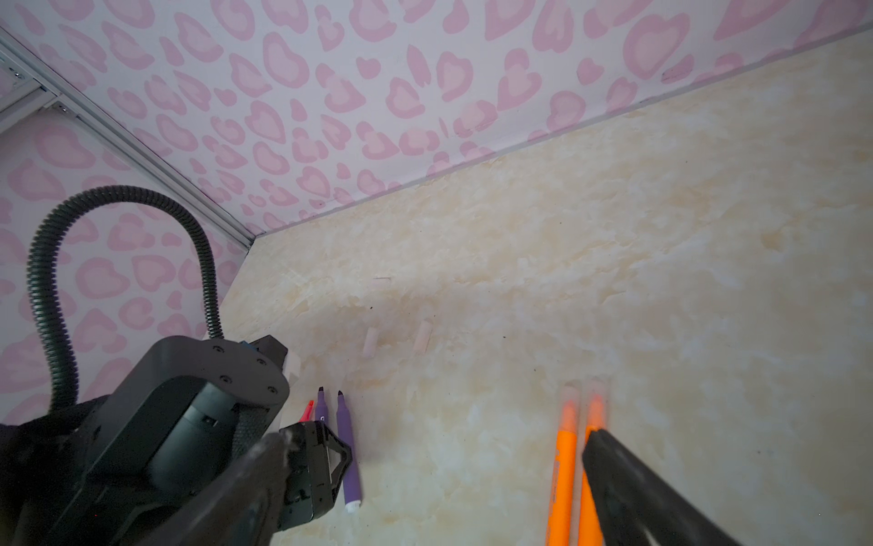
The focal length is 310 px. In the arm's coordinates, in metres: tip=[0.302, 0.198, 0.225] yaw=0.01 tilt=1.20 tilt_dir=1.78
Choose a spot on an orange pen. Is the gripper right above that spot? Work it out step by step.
Orange pen: pixel (565, 446)
Going straight down, the gripper lands at: (550, 502)
Error right in the picture ≈ 0.021 m
Error up in the picture ≈ 0.035 m
Picture right, in the arm's axes = (cos(yaw), sin(yaw)) = (cos(0.01), sin(0.01)) = (1.000, 0.010)
Picture up, in the arm's axes = (-sin(yaw), cos(yaw)) = (-0.010, 1.000)
Move = error right * picture right + error up * picture up = 0.021 * (1.000, 0.010) + 0.035 * (-0.010, 1.000) = (0.021, 0.035) m
Goal = tip + move = (0.302, 0.198) + (0.021, 0.035) = (0.323, 0.233) m
Length of the move = sqrt(0.021^2 + 0.035^2) = 0.041 m
Lined up (within 0.02 m)? 0.041 >= 0.02, so no
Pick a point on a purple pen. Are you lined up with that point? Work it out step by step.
Purple pen: pixel (343, 417)
Going straight down, the gripper lands at: (550, 502)
Error right in the picture ≈ -0.216 m
Error up in the picture ≈ 0.086 m
Picture right, in the arm's axes = (cos(yaw), sin(yaw)) = (cos(0.01), sin(0.01)) = (1.000, 0.010)
Picture up, in the arm's axes = (-sin(yaw), cos(yaw)) = (-0.010, 1.000)
Move = error right * picture right + error up * picture up = -0.216 * (1.000, 0.010) + 0.086 * (-0.010, 1.000) = (-0.217, 0.084) m
Goal = tip + move = (0.302, 0.198) + (-0.217, 0.084) = (0.085, 0.282) m
Length of the move = sqrt((-0.217)^2 + 0.084^2) = 0.233 m
Lined up (within 0.02 m)? 0.233 >= 0.02, so no
